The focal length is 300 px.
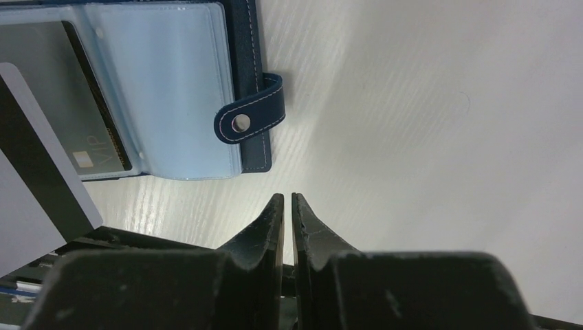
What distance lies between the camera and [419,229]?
0.768 feet

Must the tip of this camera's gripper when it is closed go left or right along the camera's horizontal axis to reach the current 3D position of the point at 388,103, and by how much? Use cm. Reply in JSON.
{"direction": "right", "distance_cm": 6.0}

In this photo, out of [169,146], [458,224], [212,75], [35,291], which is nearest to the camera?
[212,75]

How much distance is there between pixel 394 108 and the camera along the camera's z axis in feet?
0.59

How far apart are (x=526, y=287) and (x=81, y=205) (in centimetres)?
36.3

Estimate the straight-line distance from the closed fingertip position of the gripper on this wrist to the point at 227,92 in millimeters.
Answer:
64

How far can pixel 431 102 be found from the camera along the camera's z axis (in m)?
0.18

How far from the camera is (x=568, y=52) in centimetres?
16.5

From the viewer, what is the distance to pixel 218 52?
0.479 feet

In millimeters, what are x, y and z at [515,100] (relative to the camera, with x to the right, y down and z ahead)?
(137, -40, 179)

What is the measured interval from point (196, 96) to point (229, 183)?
0.227 ft

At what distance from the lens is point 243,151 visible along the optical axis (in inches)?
7.14

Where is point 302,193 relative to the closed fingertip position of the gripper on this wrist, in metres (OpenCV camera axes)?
(0.010, 0.003, 0.062)

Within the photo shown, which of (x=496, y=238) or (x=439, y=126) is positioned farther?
(x=496, y=238)

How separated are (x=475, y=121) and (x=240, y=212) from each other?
0.17 m

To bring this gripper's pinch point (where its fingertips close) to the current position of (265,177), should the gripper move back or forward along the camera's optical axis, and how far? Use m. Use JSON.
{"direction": "forward", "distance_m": 0.054}

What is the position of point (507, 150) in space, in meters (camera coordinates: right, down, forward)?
(0.145, -0.011, 0.197)

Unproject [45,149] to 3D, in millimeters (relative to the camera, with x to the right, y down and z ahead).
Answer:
(-103, -7, 124)

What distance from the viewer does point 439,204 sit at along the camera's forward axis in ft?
0.72

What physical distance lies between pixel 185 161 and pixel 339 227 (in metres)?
0.12

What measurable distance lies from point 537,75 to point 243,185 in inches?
7.55

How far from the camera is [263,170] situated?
192 mm

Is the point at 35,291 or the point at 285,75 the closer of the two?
the point at 285,75

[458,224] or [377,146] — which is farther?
[458,224]

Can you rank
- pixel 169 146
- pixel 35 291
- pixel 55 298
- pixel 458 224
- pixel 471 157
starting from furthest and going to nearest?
pixel 35 291 → pixel 458 224 → pixel 471 157 → pixel 169 146 → pixel 55 298

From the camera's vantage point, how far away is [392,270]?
1.30 inches

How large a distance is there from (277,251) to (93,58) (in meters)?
0.14
